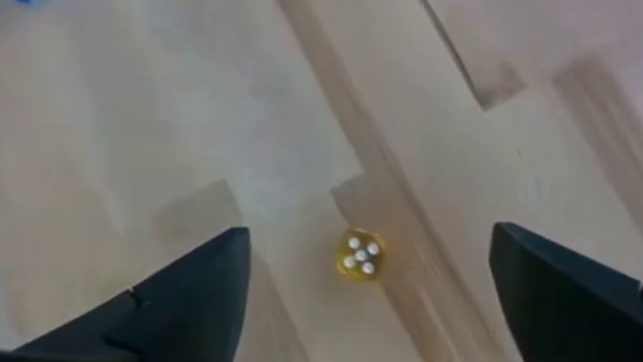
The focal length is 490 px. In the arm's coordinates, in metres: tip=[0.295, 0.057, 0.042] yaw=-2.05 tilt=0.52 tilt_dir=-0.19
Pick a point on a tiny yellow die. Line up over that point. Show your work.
Tiny yellow die: pixel (362, 252)
Where the gripper would land: (391, 248)
Offset right in the picture ≈ -0.008 m
Offset up in the picture ≈ -0.001 m
Picture right, in the arm's axes = (cos(yaw), sin(yaw)) = (cos(-2.05), sin(-2.05)) = (-0.461, -0.887)
Picture up, in the arm's axes = (-sin(yaw), cos(yaw)) = (0.887, -0.461)
Move = offset right × picture right + offset up × picture up = -0.008 × (-0.461, -0.887) + (-0.001) × (0.887, -0.461) = (0.003, 0.008) m
Target = tip + move = (0.295, 0.057) + (0.003, 0.008) = (0.298, 0.065) m
Distance to move = √(0.003² + 0.008²) = 0.009 m
Lined up already (within 0.02 m)? 0.009 < 0.02, so yes
